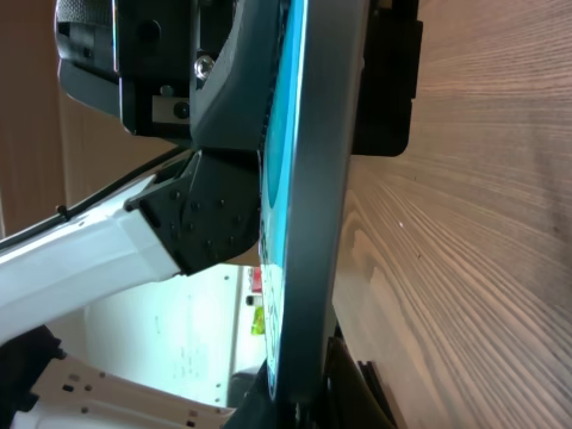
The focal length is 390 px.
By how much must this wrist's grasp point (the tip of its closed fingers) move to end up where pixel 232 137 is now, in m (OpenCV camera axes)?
(-0.021, -0.056, 0.014)

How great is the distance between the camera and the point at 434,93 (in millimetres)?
406

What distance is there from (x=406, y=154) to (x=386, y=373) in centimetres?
26.8

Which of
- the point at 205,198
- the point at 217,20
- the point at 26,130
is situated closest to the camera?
the point at 217,20

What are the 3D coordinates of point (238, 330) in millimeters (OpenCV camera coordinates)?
(-301, 754, 2534)

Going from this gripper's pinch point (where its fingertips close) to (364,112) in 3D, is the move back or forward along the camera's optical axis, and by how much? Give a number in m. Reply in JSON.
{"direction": "forward", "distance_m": 0.032}

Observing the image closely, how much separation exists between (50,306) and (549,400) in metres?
0.314

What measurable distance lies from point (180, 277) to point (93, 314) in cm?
65.6

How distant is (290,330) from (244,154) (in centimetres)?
16.7

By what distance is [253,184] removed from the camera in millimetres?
212

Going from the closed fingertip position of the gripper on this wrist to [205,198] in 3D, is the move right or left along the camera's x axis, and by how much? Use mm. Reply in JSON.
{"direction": "left", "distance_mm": 50}

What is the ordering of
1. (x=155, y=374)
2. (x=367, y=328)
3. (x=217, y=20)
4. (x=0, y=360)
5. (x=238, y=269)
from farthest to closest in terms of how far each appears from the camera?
(x=155, y=374)
(x=238, y=269)
(x=367, y=328)
(x=0, y=360)
(x=217, y=20)

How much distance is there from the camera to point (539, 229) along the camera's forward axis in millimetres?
234

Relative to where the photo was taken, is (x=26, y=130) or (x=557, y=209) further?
(x=26, y=130)

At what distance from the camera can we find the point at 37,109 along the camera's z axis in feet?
2.754

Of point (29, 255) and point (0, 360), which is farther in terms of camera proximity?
point (0, 360)

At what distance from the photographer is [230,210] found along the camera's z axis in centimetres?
21.8

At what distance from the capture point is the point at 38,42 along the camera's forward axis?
0.798 metres

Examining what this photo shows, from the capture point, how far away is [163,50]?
0.121 metres

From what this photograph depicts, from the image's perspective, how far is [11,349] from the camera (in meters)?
0.310

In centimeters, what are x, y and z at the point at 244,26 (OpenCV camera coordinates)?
(-0.7, -3.3, 6.9)

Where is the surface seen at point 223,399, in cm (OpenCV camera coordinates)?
(-43.1, 128.8, 271.2)

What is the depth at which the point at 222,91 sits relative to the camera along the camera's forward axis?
0.287ft

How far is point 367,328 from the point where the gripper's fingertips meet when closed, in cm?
48.5

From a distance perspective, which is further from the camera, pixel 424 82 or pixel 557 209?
pixel 424 82

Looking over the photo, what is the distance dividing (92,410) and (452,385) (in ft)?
0.965

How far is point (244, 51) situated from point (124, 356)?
2.990m
